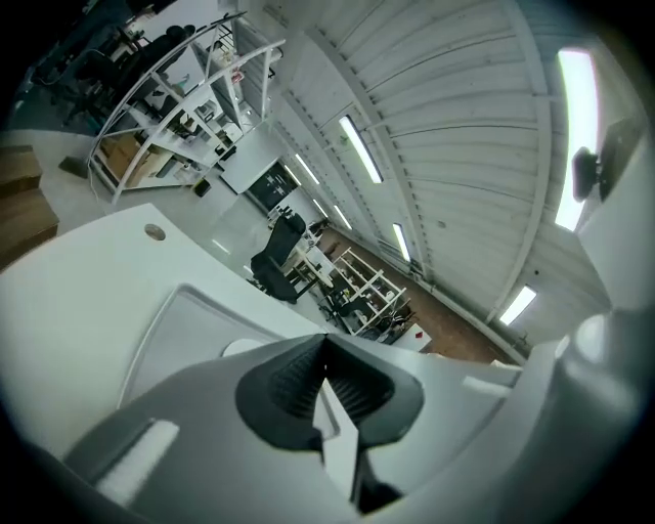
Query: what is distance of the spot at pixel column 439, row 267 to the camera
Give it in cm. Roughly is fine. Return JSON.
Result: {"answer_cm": 277}
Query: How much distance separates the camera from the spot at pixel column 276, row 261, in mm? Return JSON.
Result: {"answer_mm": 1465}
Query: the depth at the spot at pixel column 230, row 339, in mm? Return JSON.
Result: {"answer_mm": 214}
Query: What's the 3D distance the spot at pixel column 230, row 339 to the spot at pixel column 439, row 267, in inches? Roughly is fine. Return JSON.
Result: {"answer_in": 140}
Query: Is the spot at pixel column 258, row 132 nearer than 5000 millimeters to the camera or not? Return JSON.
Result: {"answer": true}
